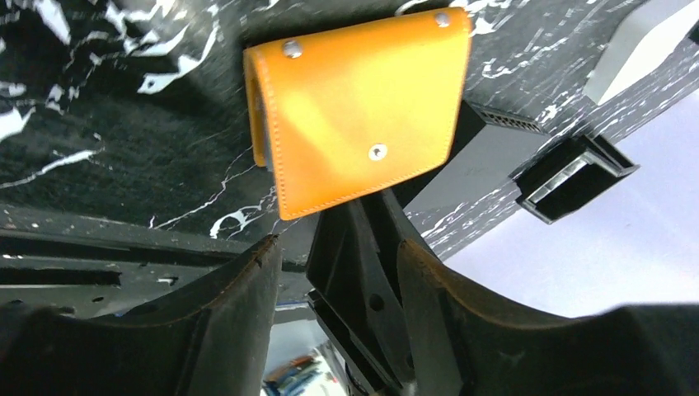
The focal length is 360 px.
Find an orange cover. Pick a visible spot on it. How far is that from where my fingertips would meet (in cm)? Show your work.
Where the fingertips would meet: pixel (337, 243), depth ≈ 14.9 cm
Orange cover: pixel (365, 94), depth ≈ 14.8 cm
Ahead = object depth - fingertip depth = 14.8 - 14.9 = -0.1 cm
Right of the fingertips ≈ 1.2 cm
Down from the fingertips ≈ -6.2 cm
Distance = sqrt(ahead^2 + right^2 + down^2) = sqrt((-0.1)^2 + 1.2^2 + (-6.2)^2) = 6.3 cm
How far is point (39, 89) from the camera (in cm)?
10.7
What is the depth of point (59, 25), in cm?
9.7
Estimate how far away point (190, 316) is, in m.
0.069
